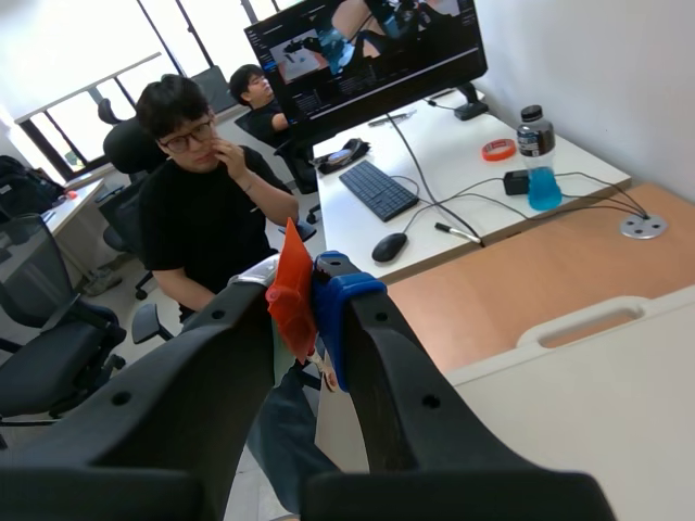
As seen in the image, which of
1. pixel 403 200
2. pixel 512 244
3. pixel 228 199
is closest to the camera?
pixel 512 244

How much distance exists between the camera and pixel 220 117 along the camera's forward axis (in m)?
3.098

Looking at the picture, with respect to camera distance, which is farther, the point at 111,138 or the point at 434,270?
the point at 111,138

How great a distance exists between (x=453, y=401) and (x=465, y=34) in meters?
1.295

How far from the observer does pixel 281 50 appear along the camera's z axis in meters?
1.167

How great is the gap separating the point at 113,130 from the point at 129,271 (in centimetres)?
238.4

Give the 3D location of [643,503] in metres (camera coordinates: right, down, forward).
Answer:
(0.209, 0.177, 0.302)

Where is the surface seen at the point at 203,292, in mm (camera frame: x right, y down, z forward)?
(-461, 107, 1301)

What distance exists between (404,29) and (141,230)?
36.93 inches

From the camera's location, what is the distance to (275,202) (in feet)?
4.260

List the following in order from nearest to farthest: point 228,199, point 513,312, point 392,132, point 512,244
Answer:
point 513,312 → point 512,244 → point 228,199 → point 392,132

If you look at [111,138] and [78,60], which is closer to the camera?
[111,138]

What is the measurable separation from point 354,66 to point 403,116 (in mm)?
512

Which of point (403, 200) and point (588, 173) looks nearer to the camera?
point (588, 173)

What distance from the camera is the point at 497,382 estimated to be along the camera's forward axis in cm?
40.9

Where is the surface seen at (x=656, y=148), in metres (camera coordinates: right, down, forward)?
(0.592, -0.214, 0.820)

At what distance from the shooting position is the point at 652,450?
0.323m

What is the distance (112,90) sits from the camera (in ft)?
9.867

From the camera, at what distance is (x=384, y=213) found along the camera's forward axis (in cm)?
113.7

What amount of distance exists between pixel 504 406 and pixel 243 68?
2.602m

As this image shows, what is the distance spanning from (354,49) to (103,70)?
2587mm

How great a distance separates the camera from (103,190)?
320.7 centimetres

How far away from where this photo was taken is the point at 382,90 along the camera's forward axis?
123.6 cm
